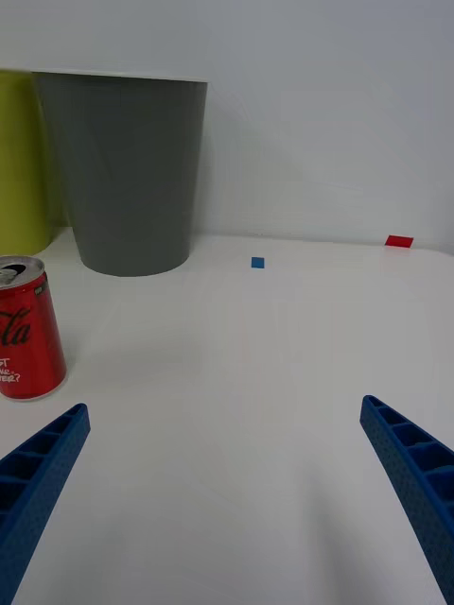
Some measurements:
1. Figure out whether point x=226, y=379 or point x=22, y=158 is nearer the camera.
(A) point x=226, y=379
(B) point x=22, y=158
A
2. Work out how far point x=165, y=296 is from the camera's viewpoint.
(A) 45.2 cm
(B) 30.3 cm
A
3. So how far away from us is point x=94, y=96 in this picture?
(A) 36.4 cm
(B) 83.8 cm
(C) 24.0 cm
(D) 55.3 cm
A
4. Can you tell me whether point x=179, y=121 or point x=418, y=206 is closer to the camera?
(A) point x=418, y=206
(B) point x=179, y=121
B
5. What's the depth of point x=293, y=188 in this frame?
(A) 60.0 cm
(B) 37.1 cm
A
